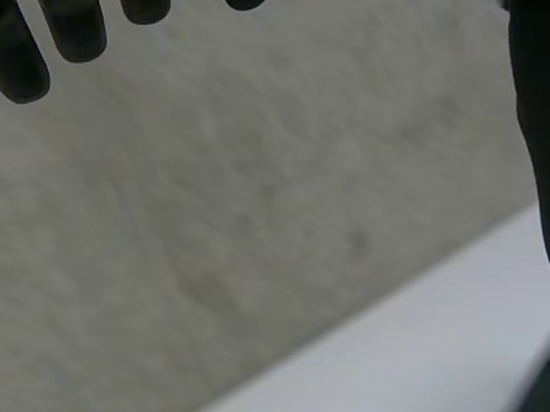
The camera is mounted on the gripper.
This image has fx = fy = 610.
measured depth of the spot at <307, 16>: 67.1 cm
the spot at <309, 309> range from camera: 65.3 cm
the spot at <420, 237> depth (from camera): 71.8 cm
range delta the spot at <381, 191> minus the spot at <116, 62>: 11.6 cm
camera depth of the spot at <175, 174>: 60.1 cm
